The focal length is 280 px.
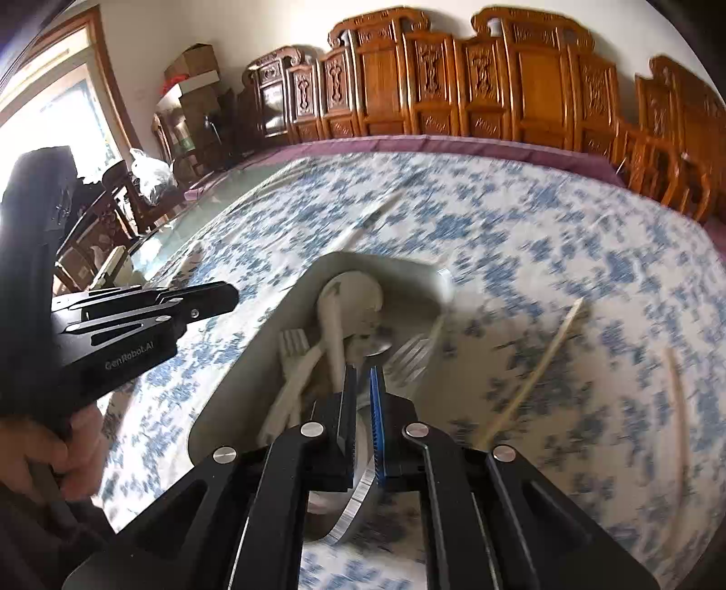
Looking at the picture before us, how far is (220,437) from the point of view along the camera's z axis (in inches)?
6.64

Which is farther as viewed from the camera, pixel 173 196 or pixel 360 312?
pixel 173 196

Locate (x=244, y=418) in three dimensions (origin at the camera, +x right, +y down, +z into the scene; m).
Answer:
(-0.090, 0.087, 0.191)

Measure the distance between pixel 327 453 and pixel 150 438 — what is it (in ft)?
0.864

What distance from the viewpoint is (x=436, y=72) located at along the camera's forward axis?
0.836 meters

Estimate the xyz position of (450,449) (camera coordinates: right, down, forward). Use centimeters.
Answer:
(2.5, 4.0, 6.7)

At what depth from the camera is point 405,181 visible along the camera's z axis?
1.445 feet

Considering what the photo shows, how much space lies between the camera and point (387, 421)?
8.5 centimetres

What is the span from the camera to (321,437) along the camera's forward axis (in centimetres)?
7.6

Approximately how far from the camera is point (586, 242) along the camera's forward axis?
0.264m

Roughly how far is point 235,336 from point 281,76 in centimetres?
164.6

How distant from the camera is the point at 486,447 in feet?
0.520

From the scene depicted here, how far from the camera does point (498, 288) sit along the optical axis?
249mm

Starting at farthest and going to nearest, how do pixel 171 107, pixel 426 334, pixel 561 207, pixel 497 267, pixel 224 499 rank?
pixel 171 107 > pixel 561 207 > pixel 497 267 > pixel 426 334 > pixel 224 499

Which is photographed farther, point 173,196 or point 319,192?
point 173,196

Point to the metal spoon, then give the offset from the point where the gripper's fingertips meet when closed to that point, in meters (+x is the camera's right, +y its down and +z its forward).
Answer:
[376, 344], offset (0.012, -0.005, 0.101)

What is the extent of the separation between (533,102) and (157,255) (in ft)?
4.397

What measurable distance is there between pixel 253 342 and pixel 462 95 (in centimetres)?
120.9
